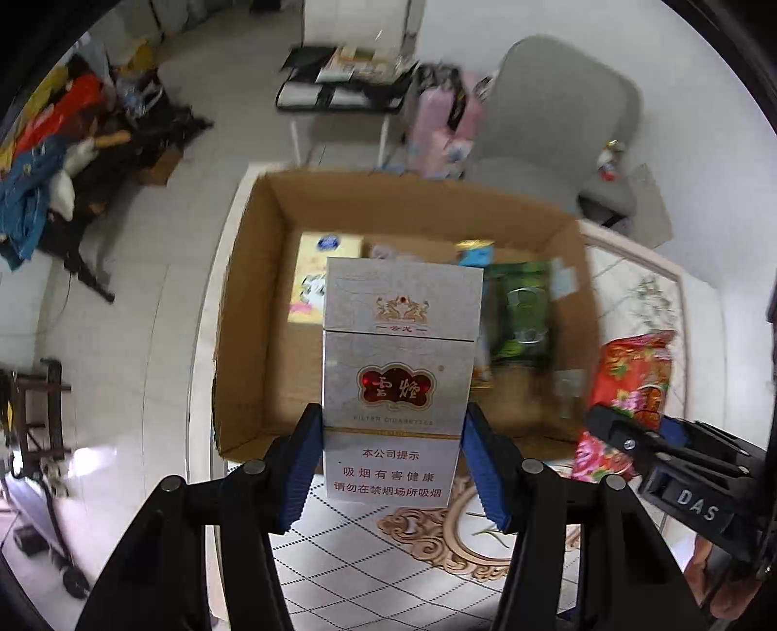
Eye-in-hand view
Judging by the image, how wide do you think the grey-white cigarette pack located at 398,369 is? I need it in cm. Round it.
Somewhere near 5 cm.
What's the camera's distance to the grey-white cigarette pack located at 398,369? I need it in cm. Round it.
Maybe 10 cm.
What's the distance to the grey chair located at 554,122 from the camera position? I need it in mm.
Maybe 567 mm.
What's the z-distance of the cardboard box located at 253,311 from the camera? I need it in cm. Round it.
It's about 26 cm away.
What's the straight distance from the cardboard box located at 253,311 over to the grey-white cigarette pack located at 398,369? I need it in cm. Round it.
~21 cm
